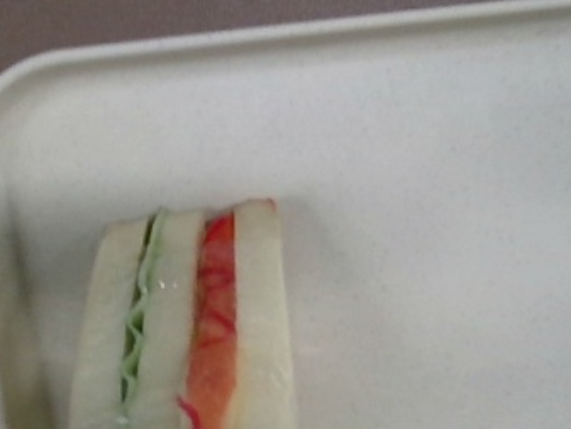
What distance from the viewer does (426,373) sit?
0.638 ft

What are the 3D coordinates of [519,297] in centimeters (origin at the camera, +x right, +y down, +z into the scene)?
(6.9, 2.5, 19.4)

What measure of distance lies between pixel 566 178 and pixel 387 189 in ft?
0.17

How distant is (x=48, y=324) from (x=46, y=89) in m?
0.07

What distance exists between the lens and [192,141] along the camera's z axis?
182 millimetres

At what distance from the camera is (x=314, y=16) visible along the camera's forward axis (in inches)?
7.21

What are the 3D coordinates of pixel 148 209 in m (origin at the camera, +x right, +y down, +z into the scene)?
(-0.038, -0.001, 0.183)

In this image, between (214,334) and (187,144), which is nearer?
(214,334)

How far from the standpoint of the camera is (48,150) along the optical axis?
17.9cm

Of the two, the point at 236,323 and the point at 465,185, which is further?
the point at 465,185

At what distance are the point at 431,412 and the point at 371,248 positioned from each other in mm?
54

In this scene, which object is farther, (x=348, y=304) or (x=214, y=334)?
(x=348, y=304)

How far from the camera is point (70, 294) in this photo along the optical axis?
0.18 meters

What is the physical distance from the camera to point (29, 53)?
0.587ft

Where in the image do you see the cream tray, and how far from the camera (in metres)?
(532, 243), 0.193 metres

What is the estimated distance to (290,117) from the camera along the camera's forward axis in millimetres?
184

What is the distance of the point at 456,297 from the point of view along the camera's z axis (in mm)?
193

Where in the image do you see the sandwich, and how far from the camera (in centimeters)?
(180, 412), 12.3 centimeters

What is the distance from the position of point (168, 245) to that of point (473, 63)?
10.0 cm
